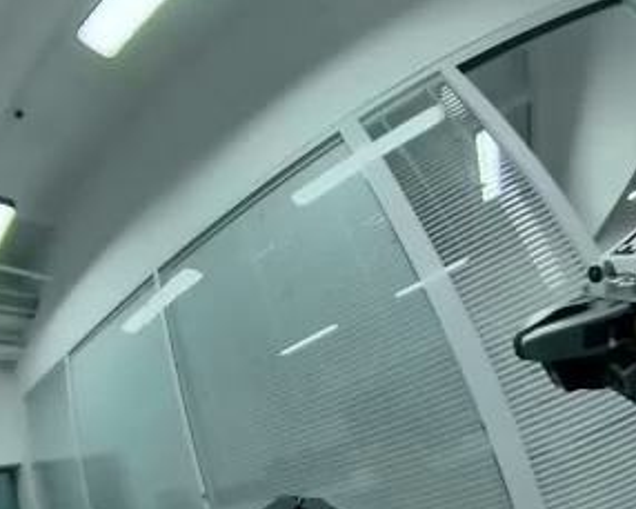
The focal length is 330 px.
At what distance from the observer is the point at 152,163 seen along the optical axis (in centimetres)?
212.8

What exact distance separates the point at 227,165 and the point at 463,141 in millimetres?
1117

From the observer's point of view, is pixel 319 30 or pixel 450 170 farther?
pixel 319 30

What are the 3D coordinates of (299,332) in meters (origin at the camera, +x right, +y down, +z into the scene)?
(-0.071, 0.297, 1.266)

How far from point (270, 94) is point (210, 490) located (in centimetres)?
199.5

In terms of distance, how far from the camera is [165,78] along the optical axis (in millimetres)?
2358

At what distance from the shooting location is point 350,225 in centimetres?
132.1

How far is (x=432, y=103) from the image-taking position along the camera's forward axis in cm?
137.6

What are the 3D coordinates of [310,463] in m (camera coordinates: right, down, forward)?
(-0.018, 0.757, 1.066)

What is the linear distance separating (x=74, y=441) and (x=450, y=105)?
2997mm

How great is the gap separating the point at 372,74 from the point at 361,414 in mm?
1445

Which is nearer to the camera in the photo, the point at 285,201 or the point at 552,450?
the point at 552,450

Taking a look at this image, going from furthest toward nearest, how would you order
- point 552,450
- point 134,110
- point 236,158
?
point 134,110 → point 236,158 → point 552,450

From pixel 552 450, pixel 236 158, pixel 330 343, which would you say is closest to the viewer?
pixel 552 450

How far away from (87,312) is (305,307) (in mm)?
1764

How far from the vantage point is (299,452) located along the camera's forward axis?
1.098 metres

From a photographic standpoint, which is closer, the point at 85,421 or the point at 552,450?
the point at 552,450

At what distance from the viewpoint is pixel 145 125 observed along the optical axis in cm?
233.8

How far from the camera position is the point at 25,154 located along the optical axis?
6.789 feet

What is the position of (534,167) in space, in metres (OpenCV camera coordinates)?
(0.751, -0.329, 1.107)

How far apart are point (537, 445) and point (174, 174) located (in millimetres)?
2171

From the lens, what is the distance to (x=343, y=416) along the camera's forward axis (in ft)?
3.538

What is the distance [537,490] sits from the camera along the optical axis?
757 millimetres
